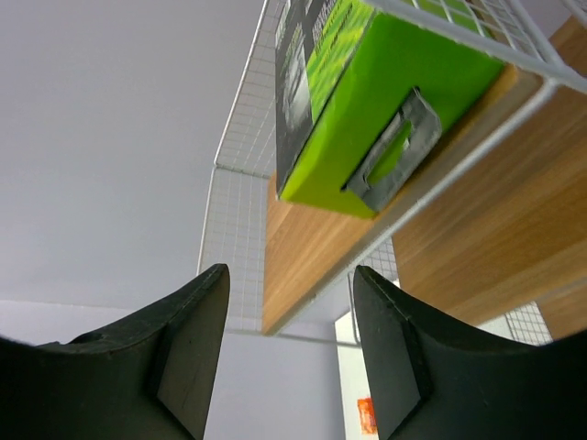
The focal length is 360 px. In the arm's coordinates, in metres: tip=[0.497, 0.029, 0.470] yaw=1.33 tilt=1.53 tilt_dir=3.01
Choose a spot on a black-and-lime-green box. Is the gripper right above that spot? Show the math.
Black-and-lime-green box: at (371, 86)
Spot straight below the gripper: right of the picture
Error right in the picture ≈ 0.063 m, after correcting for the viewing angle (in raw pixels, the point is left of the landing spot)
Error up in the picture ≈ 0.040 m
Picture right, in the arm's axes = (cos(yaw), sin(yaw)) = (cos(1.33), sin(1.33)) = (0.238, 0.971)
Picture up, in the arm's axes = (-sin(yaw), cos(yaw)) = (-0.971, 0.238)
Move = error right × picture right + error up × picture up = 0.063 × (0.238, 0.971) + 0.040 × (-0.971, 0.238) = (-0.024, 0.071) m
New position = tip + move = (0.497, 0.029) + (-0.024, 0.071) = (0.473, 0.100) m
Length of the move = √((-0.024)² + 0.071²) = 0.075 m
Lined up (within 0.02 m)? 0.075 ≥ 0.02, so no
